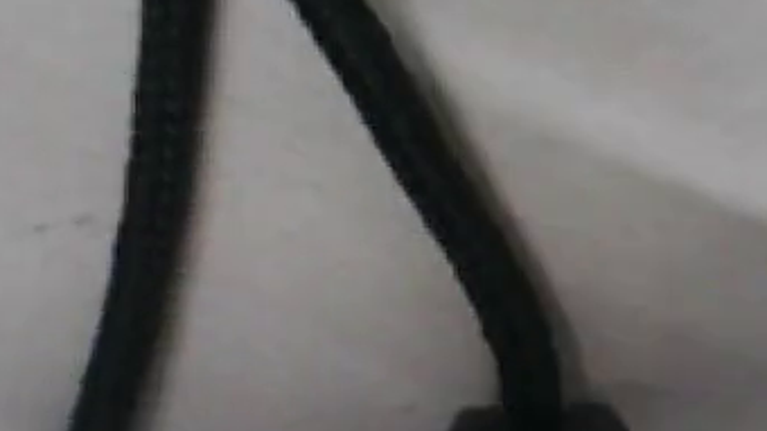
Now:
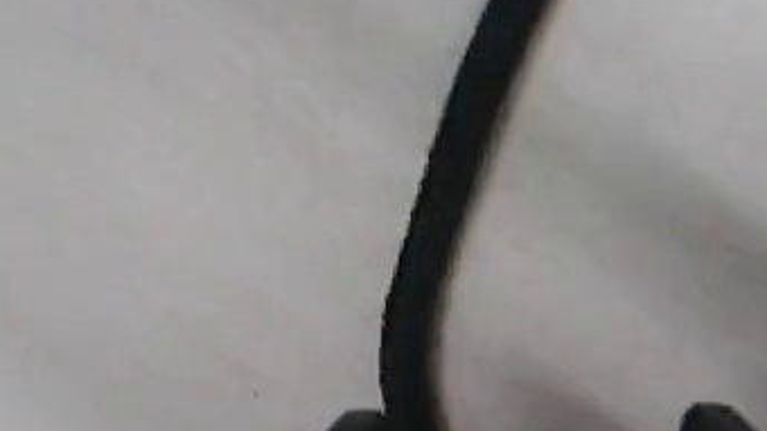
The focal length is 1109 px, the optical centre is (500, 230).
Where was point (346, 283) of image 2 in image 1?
out of view
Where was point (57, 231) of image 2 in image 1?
out of view
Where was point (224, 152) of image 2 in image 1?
out of view
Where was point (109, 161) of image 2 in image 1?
out of view
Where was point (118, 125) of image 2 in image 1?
out of view
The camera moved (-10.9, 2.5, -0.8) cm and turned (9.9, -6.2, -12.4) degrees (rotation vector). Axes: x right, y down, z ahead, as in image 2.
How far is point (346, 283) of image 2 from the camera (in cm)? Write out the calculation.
Match in image 1: out of view, so can't triangulate
Depth by eye ≈ 16.9 cm
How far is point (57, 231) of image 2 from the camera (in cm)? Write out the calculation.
Match in image 1: out of view, so can't triangulate
Depth by eye ≈ 18.2 cm
